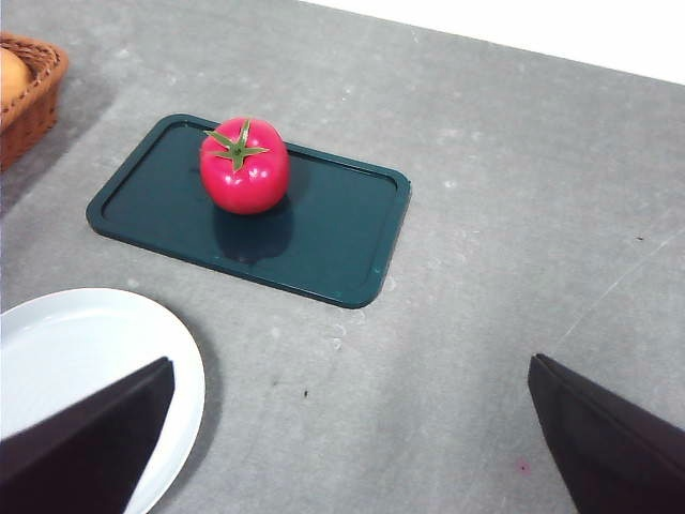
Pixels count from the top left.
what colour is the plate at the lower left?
The plate is white.
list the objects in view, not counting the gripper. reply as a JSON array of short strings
["tomato", "tray", "plate", "wicker basket"]
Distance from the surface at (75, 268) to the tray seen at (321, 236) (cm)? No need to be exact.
21 cm
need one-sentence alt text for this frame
A red tomato with a green stem sits on a dark green tray on a grey surface, with a white plate and a wicker basket partly in view and two dark gripper fingers at the bottom.
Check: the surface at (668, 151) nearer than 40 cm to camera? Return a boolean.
False
